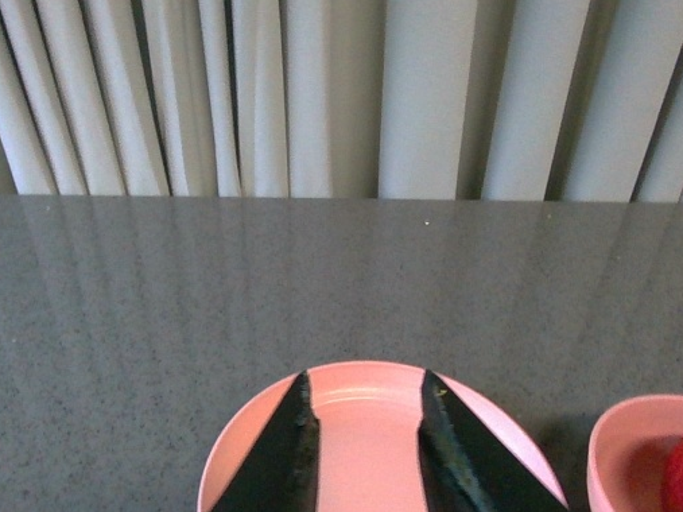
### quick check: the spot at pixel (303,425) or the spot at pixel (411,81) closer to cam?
The spot at pixel (303,425).

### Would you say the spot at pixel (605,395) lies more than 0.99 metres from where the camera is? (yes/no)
No.

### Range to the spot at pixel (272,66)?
0.568 metres.

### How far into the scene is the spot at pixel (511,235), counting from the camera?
0.608 metres.

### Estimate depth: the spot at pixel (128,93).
0.575 metres.

